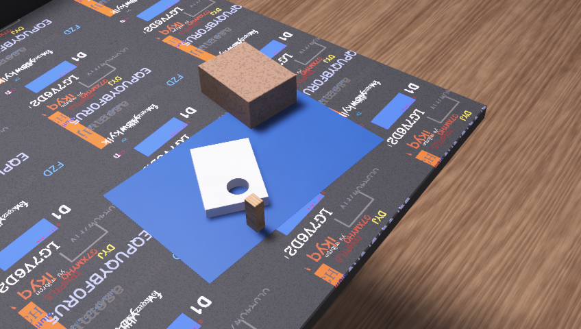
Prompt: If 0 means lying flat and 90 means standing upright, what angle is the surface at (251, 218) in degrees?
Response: 90 degrees

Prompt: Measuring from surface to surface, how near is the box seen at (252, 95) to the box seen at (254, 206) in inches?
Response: 7 inches

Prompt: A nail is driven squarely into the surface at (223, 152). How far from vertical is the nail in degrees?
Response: 0 degrees

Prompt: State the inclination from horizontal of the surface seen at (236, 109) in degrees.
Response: 90 degrees

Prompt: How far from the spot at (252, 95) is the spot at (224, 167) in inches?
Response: 5 inches

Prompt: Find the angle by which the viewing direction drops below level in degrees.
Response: 45 degrees

